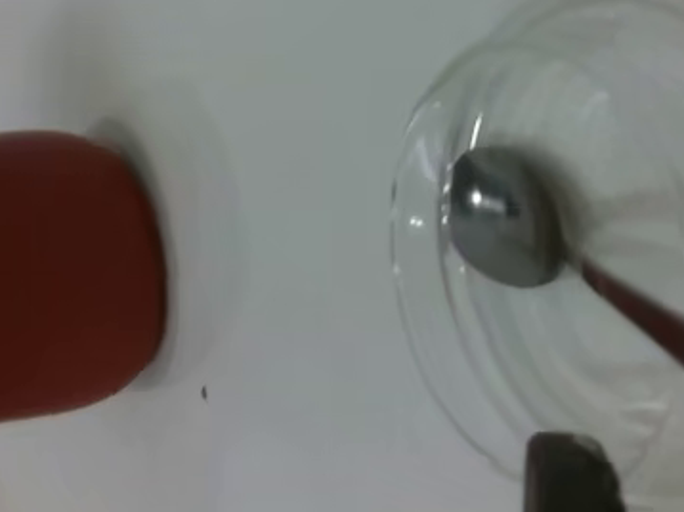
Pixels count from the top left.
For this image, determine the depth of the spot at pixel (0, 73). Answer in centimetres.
The spot at pixel (0, 73) sits about 48.7 centimetres away.

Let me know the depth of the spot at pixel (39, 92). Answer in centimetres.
44.9 centimetres, roughly.

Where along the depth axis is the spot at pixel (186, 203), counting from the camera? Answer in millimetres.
Depth: 348 millimetres.

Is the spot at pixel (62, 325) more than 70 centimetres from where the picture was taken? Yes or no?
no

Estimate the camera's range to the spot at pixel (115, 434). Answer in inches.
Somewhere near 16.7 inches.

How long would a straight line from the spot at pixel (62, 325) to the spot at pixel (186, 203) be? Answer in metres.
Looks like 0.051 metres.

